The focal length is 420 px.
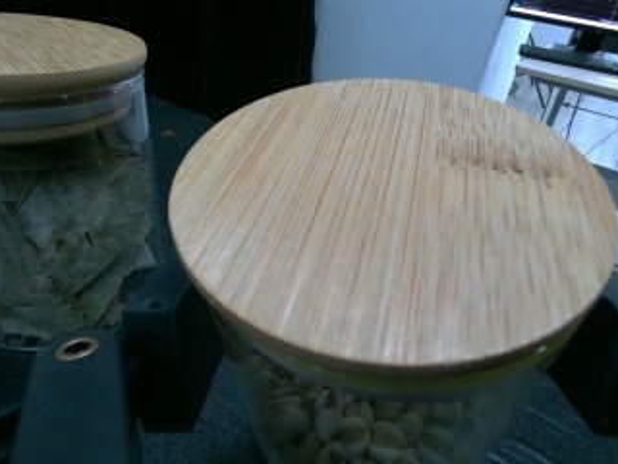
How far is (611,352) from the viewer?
64 mm

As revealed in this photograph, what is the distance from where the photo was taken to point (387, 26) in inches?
62.19

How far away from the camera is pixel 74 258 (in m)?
0.127

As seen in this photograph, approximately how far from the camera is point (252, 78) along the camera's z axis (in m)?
1.612

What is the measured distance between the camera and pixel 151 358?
69 millimetres

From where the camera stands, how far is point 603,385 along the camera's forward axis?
0.066m

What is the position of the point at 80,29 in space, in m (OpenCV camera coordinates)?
(-0.069, -0.061, 0.130)

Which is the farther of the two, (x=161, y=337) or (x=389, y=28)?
(x=389, y=28)

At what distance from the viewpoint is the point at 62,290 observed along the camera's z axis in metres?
0.129

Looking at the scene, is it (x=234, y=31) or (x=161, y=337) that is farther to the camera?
(x=234, y=31)

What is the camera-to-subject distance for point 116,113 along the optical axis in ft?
0.377

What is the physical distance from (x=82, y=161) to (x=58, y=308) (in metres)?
0.046

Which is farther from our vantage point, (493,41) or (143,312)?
(493,41)

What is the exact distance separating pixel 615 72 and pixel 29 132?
5.244ft

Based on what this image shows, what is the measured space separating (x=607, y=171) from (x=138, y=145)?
182.6cm

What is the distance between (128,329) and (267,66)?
168.4 centimetres

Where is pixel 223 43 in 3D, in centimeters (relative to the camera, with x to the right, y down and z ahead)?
(-29.9, -66.3, 149.1)

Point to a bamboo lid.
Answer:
(393,252)
